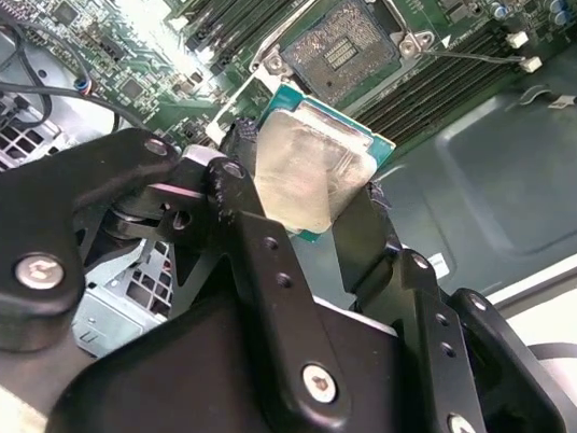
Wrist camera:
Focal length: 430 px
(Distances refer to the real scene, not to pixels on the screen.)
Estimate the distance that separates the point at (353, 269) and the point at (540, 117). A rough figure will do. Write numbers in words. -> one hundred ninety-two millimetres
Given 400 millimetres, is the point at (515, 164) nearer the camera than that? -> yes
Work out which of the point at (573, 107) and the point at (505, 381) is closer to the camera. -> the point at (505, 381)
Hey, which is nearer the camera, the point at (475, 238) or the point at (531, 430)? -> the point at (531, 430)
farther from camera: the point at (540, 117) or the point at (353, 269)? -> the point at (540, 117)
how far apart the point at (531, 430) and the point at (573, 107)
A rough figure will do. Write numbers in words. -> two hundred nineteen millimetres
